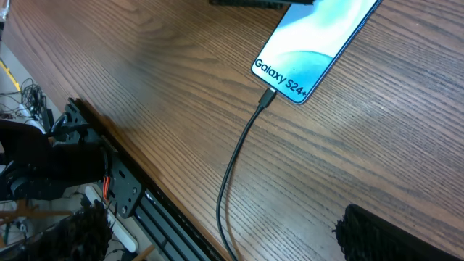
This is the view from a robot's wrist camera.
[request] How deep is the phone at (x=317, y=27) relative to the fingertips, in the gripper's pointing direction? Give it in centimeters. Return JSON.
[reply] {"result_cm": 18.9}
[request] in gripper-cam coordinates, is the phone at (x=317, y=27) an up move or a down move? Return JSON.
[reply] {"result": "up"}
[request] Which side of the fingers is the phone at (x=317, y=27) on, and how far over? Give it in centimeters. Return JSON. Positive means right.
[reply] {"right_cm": 8.8}
